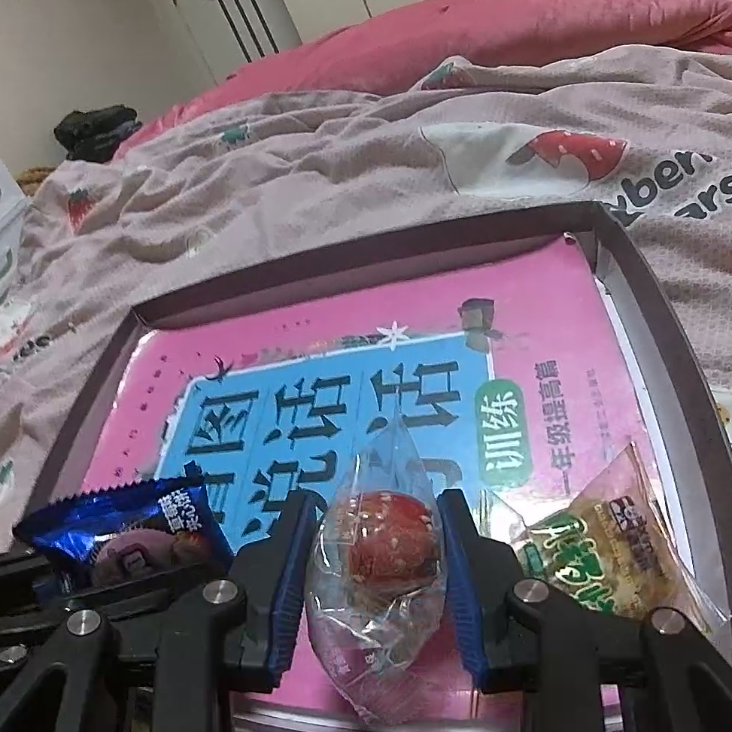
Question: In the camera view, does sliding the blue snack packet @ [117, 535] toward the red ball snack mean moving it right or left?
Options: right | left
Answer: right

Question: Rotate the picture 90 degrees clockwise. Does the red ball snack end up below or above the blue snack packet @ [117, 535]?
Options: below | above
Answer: below

